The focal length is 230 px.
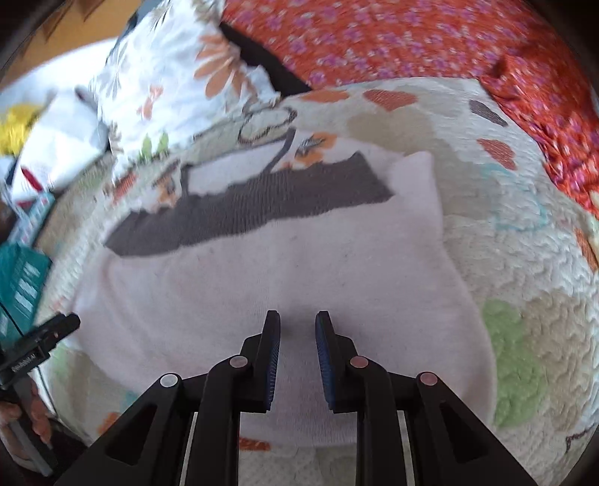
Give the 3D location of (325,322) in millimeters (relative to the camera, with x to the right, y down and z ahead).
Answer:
(14, 32, 110)

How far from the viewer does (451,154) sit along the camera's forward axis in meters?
0.20

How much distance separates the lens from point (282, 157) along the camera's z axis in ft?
0.79

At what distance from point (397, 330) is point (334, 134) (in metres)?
0.23

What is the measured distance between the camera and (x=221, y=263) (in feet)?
0.55

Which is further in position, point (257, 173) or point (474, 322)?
point (257, 173)

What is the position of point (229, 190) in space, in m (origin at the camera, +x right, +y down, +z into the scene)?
(-0.066, -0.067, 0.217)

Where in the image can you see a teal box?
[23,284]

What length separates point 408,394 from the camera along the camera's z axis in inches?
2.47

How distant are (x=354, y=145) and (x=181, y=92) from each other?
34.4cm

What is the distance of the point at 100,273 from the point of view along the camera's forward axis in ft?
0.69

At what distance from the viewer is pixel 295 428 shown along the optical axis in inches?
4.22

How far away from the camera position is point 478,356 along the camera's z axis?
0.295 ft

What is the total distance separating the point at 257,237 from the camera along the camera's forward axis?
0.566ft

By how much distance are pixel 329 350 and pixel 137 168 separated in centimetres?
55.0

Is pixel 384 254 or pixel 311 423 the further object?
pixel 384 254

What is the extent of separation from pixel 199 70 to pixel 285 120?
204mm

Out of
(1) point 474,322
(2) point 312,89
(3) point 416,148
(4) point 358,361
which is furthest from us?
(2) point 312,89
